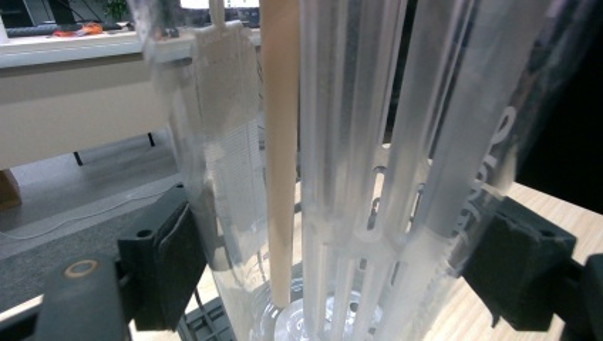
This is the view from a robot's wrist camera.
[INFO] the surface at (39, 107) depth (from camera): 1.154 meters.
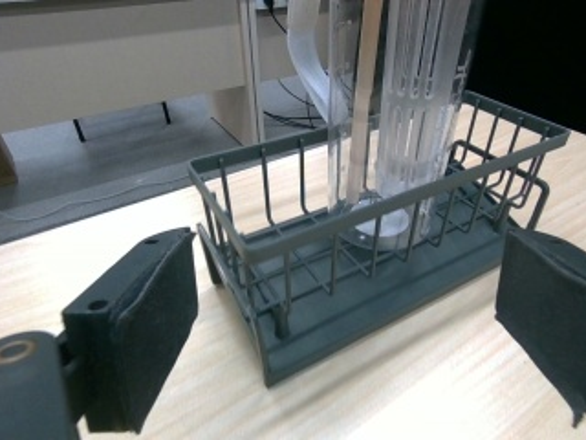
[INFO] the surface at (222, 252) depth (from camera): 0.247 meters.
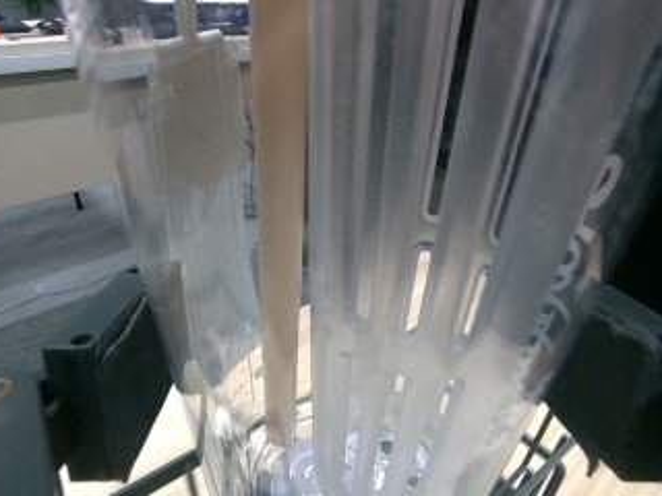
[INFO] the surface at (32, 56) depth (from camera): 1.078 meters.
